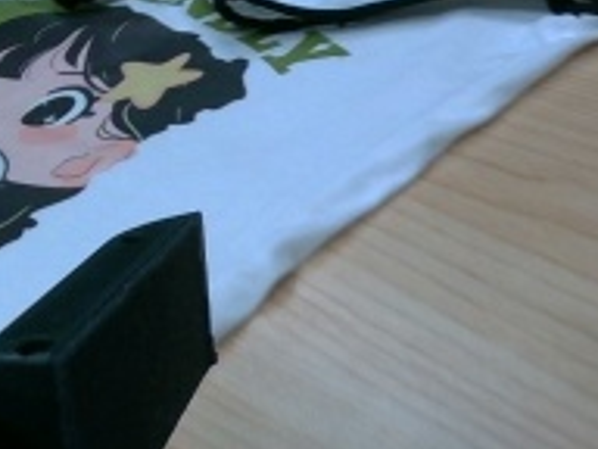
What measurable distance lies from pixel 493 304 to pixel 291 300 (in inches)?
1.97

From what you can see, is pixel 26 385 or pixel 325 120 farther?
pixel 325 120

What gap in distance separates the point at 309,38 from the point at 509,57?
0.262ft

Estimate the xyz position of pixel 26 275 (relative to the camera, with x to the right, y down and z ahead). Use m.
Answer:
(-0.071, 0.013, 0.193)

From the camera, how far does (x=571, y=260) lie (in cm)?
16.4

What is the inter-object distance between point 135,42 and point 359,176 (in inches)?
5.38

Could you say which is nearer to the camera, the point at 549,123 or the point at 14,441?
the point at 14,441

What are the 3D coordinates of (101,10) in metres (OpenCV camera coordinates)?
(-0.086, -0.095, 0.316)

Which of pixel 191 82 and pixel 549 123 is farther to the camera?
pixel 191 82

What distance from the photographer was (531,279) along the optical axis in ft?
0.531

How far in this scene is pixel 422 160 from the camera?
0.202 metres

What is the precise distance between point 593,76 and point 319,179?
0.350ft

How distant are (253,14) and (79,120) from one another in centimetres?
8.4

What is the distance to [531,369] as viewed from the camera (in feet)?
0.470

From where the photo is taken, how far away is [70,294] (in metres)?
0.079

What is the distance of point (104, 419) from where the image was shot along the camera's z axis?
7.5 cm

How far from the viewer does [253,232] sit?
18.9cm

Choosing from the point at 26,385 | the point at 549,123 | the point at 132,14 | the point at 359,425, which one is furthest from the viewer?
the point at 132,14

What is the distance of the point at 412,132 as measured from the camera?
207 mm

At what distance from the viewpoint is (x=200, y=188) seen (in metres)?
0.209

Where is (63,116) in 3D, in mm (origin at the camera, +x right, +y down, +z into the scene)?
(-81, -38, 255)

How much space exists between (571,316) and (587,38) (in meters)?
0.131

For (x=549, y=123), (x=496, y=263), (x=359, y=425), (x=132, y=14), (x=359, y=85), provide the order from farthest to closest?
(x=132, y=14) > (x=359, y=85) > (x=549, y=123) > (x=496, y=263) > (x=359, y=425)
